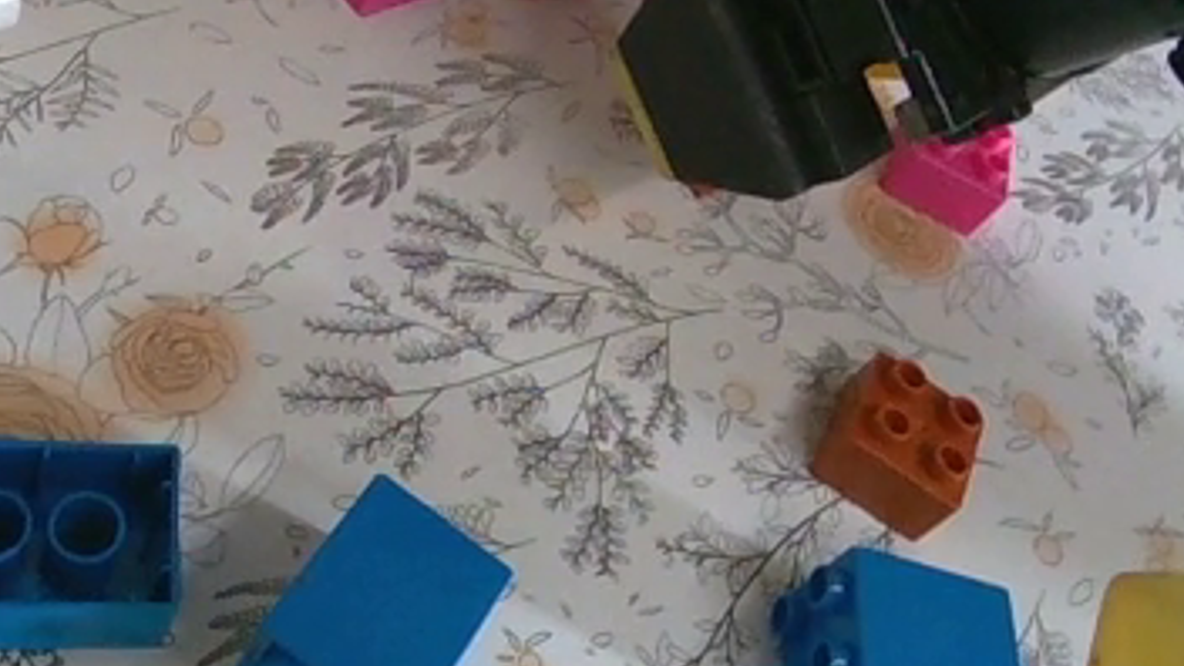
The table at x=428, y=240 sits thirty-three centimetres from the camera.
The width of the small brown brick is four centimetres.
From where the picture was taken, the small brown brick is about thirty-one centimetres away.
